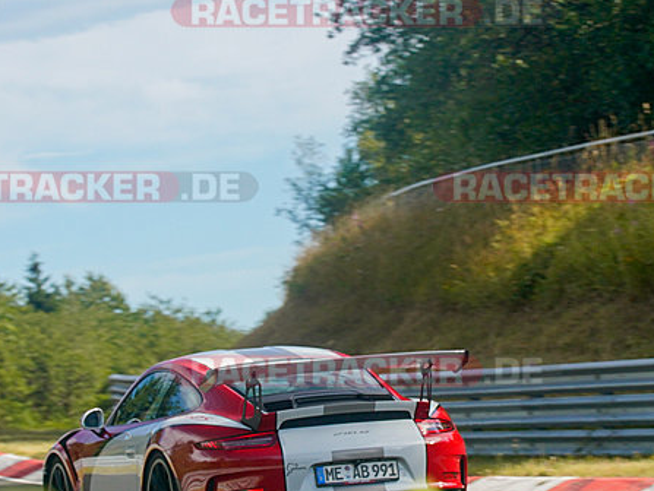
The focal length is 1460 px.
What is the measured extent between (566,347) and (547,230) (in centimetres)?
254

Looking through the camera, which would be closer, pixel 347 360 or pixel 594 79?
pixel 347 360

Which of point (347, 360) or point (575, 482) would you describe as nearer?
point (347, 360)

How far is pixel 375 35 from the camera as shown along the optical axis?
33173mm

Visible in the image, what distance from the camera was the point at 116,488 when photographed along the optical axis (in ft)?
32.4

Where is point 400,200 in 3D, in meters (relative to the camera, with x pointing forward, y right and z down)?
(24.60, 1.23, -0.75)

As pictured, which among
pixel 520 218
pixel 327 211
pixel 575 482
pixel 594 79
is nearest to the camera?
pixel 575 482

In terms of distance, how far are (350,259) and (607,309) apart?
730cm

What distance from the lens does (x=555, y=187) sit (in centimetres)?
2079

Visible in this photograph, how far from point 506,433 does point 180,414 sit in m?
6.98

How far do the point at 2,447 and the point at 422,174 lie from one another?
12437 mm

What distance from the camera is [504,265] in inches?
834

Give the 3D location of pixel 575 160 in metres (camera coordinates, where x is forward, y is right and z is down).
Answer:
(20.33, 3.47, -1.19)

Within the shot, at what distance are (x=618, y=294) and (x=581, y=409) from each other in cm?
462

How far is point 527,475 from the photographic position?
13.6 m

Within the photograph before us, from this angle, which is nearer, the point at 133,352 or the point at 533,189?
the point at 533,189

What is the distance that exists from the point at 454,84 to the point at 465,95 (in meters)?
1.60

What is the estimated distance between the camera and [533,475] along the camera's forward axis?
13.6m

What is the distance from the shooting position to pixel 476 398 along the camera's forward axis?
53.9 ft

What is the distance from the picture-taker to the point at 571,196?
20.5 meters

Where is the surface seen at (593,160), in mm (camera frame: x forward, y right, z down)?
(20040, 3661, -1176)

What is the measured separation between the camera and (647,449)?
13882mm

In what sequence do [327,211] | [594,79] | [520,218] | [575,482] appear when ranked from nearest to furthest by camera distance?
1. [575,482]
2. [520,218]
3. [594,79]
4. [327,211]
